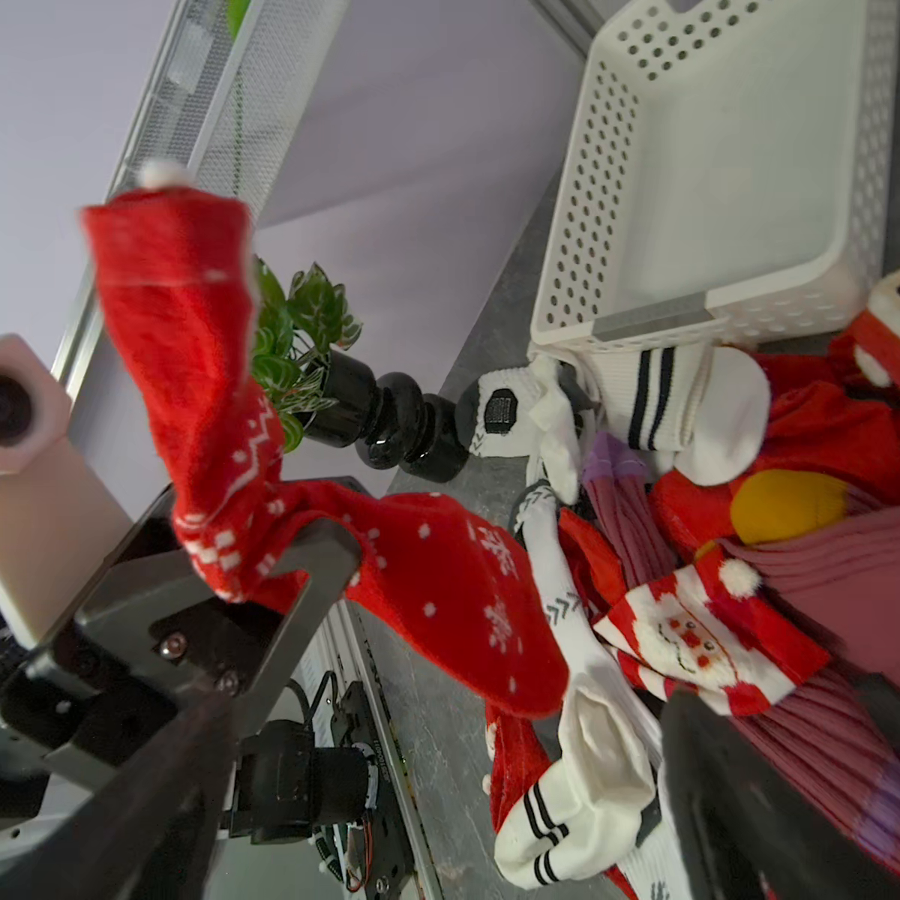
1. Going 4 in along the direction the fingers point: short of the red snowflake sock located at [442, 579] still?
nope
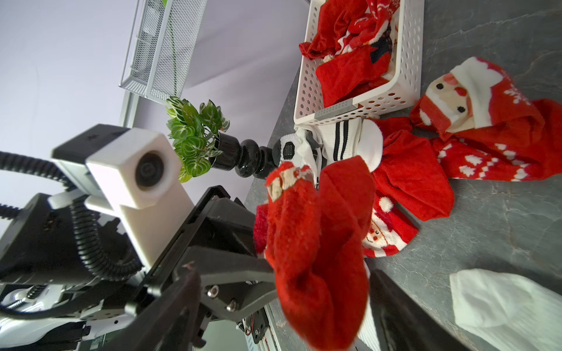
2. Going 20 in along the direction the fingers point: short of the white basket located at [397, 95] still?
nope
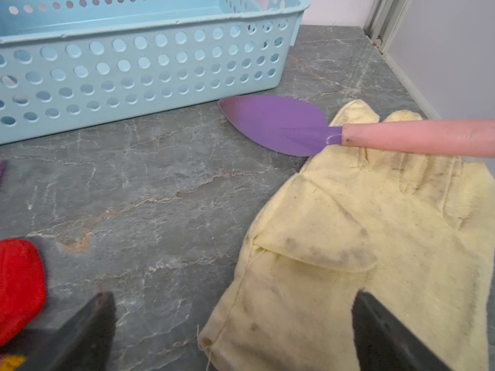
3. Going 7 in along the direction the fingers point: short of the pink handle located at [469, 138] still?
nope
